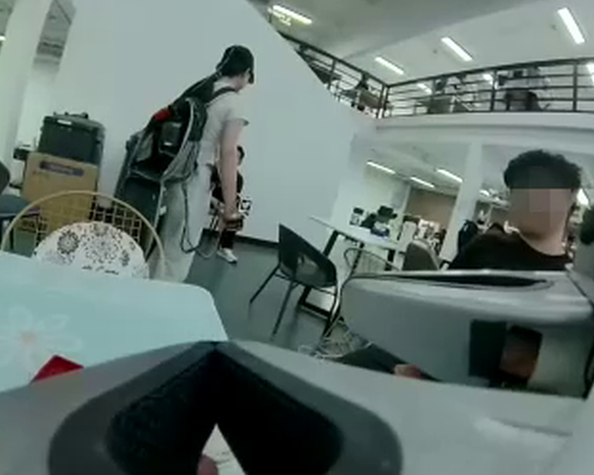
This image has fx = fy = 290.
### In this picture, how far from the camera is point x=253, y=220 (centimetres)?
Roughly 349.3 centimetres from the viewpoint.

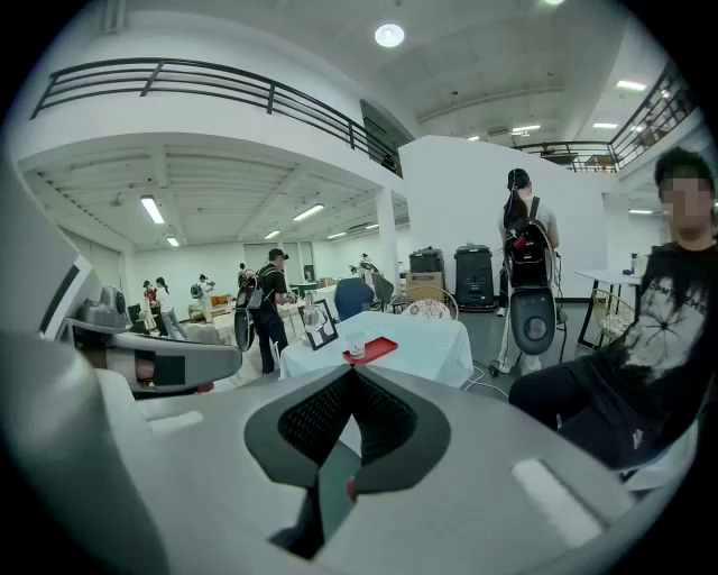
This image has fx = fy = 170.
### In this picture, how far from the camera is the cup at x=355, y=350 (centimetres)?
Roughly 57.3 centimetres from the viewpoint.

